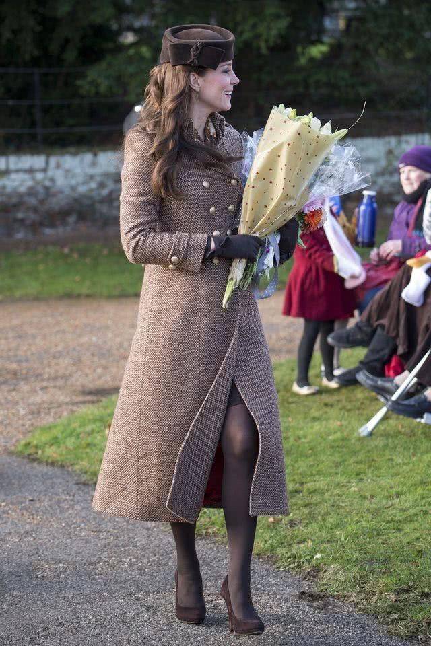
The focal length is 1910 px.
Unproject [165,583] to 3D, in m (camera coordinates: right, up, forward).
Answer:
(-0.20, -1.06, 7.76)

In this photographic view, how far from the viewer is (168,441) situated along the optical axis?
669 centimetres

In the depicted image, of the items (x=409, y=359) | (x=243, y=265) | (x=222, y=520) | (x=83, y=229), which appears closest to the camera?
(x=243, y=265)

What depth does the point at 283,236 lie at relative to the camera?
22.9ft

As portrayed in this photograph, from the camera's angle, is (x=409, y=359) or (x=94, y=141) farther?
(x=94, y=141)

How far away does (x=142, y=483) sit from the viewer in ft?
22.2

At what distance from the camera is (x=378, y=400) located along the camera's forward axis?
13781 mm

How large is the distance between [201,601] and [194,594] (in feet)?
0.12

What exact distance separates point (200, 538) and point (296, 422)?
12.5ft

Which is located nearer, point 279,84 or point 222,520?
point 222,520

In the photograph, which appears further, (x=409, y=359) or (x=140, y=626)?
(x=409, y=359)

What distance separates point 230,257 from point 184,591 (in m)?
1.29

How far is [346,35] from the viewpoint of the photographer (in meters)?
37.1

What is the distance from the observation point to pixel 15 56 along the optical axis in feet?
118

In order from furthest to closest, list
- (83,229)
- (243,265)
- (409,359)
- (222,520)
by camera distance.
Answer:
(83,229) > (409,359) > (222,520) > (243,265)

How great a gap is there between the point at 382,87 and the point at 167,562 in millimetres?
31296

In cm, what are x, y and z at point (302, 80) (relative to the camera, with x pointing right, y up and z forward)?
(166, 467, 3672)

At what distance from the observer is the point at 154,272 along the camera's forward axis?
6.86 m

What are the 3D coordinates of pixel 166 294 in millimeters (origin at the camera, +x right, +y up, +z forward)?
(-175, 101, 6758)

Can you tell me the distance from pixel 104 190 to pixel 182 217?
88.0 feet

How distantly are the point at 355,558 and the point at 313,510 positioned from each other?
51.0 inches

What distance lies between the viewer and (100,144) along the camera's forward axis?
34469 mm

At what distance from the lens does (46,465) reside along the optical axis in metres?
11.4
